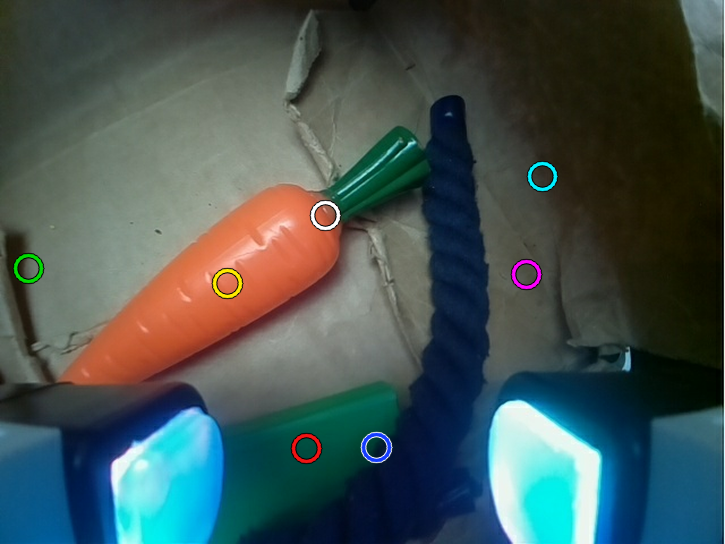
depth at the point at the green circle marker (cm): 11
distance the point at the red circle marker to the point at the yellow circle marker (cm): 5
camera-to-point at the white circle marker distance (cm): 11
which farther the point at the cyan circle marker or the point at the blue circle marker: point at the cyan circle marker
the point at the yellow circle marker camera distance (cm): 10
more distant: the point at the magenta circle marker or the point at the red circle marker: point at the magenta circle marker
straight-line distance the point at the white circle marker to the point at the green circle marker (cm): 10
